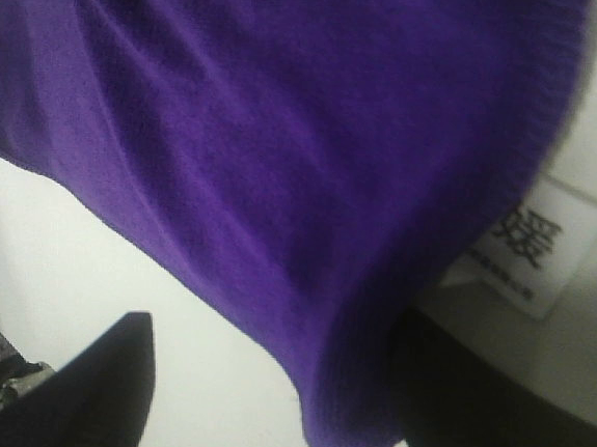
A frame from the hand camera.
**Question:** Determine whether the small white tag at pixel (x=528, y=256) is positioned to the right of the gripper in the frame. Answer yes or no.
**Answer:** yes

